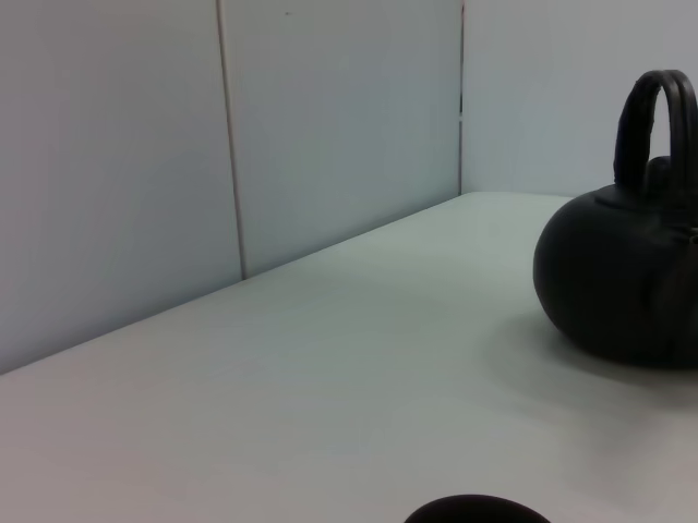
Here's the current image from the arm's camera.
Question: Depth reading at the point at (242, 424)? No need to be exact.
Answer: Somewhere near 332 millimetres.

Question: Depth of the point at (285, 132) from the viewer? No need to be exact.
Answer: 571 millimetres from the camera.

Question: Give a pixel on the teapot, and its distance along the optical axis in millimetres.
Answer: (622, 283), 335 millimetres

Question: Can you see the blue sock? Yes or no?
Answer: no

